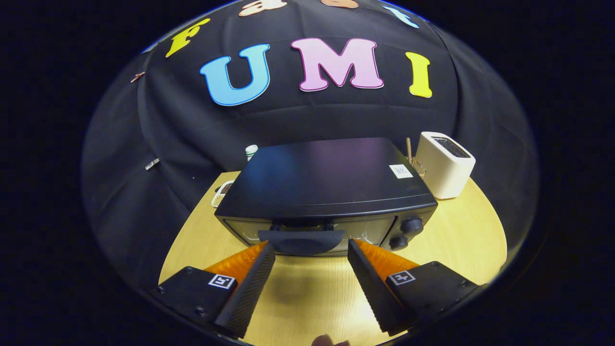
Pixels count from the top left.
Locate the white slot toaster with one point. (444, 164)
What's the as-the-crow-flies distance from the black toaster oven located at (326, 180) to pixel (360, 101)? 59.7 centimetres
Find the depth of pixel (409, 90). 55.2 centimetres
